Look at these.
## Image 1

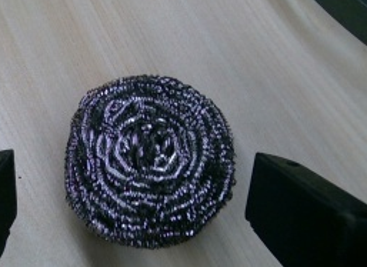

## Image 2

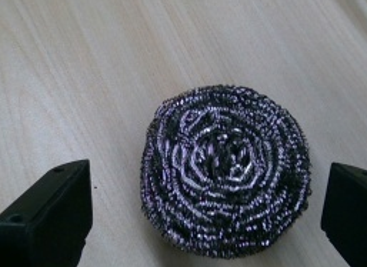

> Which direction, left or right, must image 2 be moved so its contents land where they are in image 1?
Left.
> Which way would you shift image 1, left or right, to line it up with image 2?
Right.
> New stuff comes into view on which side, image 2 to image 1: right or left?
Right.
